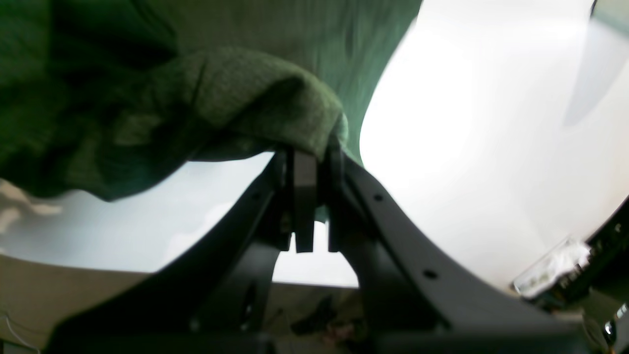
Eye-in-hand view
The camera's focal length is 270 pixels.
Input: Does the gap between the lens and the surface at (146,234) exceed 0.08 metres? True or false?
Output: true
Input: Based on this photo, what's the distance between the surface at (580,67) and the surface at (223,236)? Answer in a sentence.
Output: In the real scene, the surface at (580,67) and the surface at (223,236) are separated by 0.404 metres, point to point.
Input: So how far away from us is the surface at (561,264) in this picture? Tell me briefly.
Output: The surface at (561,264) is at a depth of 0.724 metres.
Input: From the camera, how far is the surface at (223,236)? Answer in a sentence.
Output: The surface at (223,236) appears at a camera distance of 0.067 metres.
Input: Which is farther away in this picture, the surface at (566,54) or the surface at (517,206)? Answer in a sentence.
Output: Between the surface at (566,54) and the surface at (517,206), the one lying at greater depth is the surface at (517,206).
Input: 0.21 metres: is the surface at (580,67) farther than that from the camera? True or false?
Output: true
